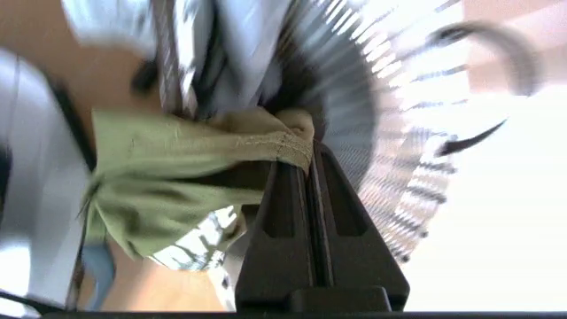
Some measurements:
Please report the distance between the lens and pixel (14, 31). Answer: around 467 mm
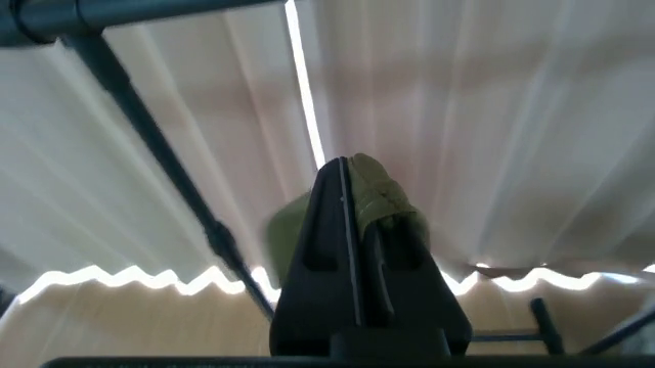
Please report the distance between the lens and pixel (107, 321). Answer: around 1192 mm
